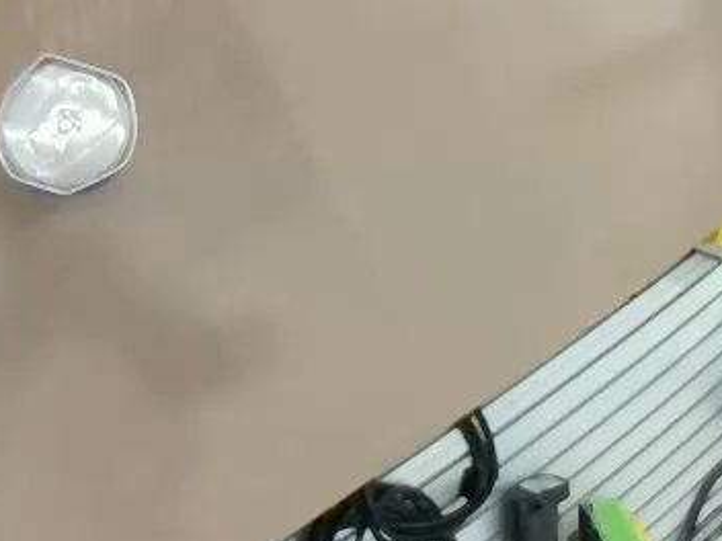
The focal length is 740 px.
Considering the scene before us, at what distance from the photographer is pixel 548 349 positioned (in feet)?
1.67

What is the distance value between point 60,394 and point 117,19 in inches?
8.39

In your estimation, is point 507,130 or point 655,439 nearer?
point 507,130

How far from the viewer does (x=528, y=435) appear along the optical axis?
2.220 feet

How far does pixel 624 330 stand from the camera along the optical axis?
0.71 metres

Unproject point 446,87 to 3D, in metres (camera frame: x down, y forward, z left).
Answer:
(-0.117, 0.460, -0.054)

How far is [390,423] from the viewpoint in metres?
0.47

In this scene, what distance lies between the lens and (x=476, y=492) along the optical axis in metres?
0.64

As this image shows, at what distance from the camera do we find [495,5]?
1.530 ft

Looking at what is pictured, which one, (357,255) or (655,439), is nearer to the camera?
(357,255)

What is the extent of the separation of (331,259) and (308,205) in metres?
0.04

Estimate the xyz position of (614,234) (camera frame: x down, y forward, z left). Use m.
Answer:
(-0.028, 0.519, -0.184)

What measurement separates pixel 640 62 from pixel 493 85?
134 millimetres

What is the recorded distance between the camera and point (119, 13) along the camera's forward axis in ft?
1.26

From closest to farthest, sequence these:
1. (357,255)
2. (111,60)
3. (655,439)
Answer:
1. (111,60)
2. (357,255)
3. (655,439)

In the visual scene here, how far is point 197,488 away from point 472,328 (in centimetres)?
20.5

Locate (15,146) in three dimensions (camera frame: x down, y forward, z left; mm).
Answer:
(-49, 259, 131)

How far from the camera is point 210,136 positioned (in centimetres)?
41.0

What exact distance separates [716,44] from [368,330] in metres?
0.38

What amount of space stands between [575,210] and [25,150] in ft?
1.21

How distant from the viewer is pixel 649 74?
1.704ft

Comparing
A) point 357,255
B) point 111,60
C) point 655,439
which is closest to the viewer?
point 111,60

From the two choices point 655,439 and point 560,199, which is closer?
point 560,199
